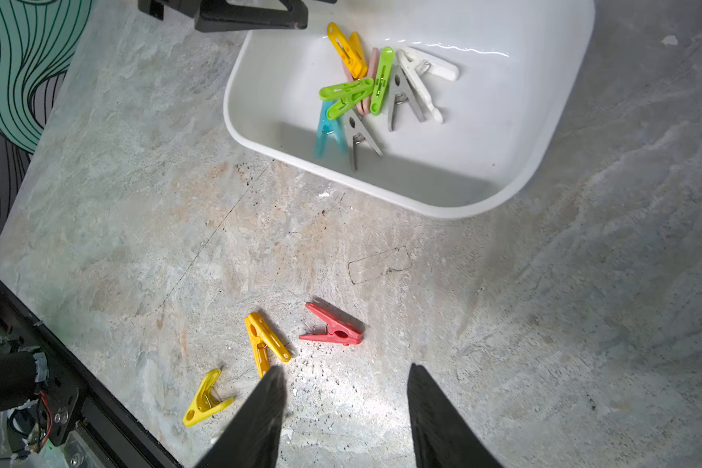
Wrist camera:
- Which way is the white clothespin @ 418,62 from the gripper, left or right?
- right
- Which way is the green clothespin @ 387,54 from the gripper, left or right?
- right
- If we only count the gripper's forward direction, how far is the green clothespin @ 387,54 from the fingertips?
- roughly 21.3 centimeters
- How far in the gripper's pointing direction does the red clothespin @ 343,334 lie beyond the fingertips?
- roughly 10.0 centimeters
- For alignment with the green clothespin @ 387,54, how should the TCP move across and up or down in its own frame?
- right by 4.0 centimeters; up by 11.5 centimeters
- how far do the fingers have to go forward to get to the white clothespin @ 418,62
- roughly 21.4 centimeters
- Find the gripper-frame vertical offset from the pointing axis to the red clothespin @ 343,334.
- down by 8.4 centimeters
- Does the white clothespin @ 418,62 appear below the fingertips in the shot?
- no
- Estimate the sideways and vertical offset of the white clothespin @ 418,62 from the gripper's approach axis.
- right by 6.8 centimeters; up by 10.9 centimeters
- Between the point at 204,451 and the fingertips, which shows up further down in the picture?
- the point at 204,451
